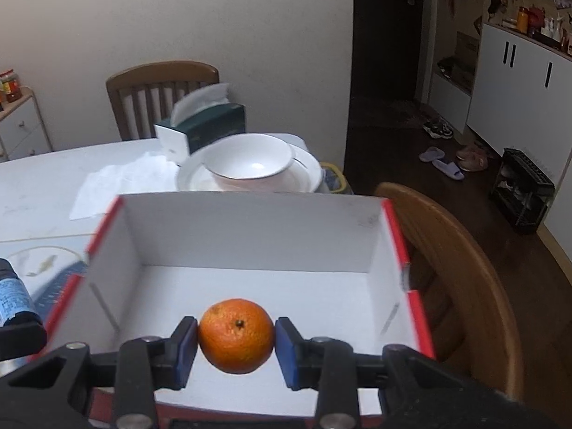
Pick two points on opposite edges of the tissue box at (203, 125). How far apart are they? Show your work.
Actual span ≈ 16.3 cm
Opposite edges: (162, 147), (243, 106)
Apparent span = √((243 - 162)² + (147 - 106)²) = 91 px
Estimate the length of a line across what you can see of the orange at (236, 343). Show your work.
Actual span ≈ 3.1 cm
Opposite edges: (236, 299), (236, 373)
Apparent span = 373 - 299 = 74 px
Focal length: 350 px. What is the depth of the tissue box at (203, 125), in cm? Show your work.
Depth = focal length · actual span / apparent span = 350 · 16.3 / 91 = 62.7 cm
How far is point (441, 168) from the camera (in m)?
1.873
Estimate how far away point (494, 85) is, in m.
1.575
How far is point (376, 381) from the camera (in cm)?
8.3
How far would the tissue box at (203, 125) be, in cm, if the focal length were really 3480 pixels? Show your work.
Depth = focal length · actual span / apparent span = 3480 · 16.3 / 91 = 623.3 cm
